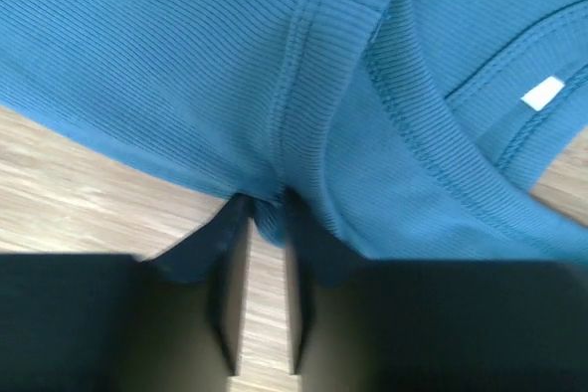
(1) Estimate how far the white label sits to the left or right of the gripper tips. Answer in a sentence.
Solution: The left/right displacement of the white label relative to the tool tip is 3.9 in right.
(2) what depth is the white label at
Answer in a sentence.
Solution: The camera sees the white label at a depth of 5.3 in.
